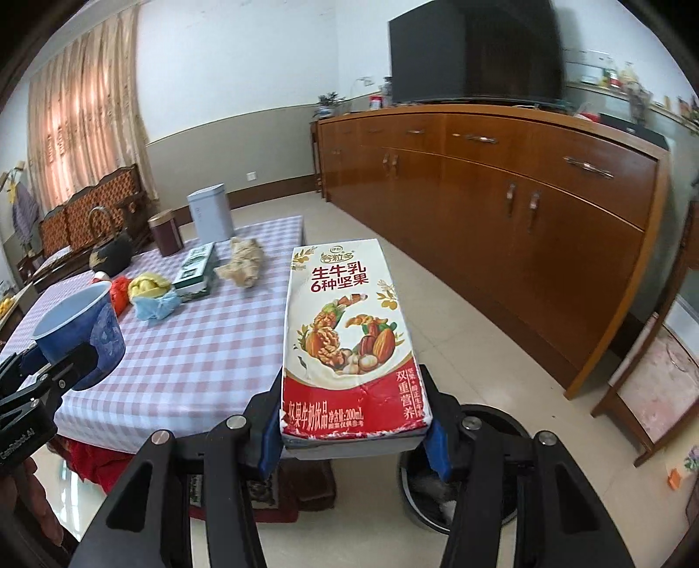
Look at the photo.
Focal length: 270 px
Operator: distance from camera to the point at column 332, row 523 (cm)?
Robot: 43.9 centimetres
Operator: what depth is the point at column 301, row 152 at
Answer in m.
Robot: 2.419 metres
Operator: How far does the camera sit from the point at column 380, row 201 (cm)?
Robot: 143.4 centimetres
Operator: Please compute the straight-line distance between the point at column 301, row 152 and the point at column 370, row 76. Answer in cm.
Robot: 108.6 centimetres
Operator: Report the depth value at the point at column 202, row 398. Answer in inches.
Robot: 8.6 inches
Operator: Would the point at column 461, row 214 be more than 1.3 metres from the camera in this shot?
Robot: nope
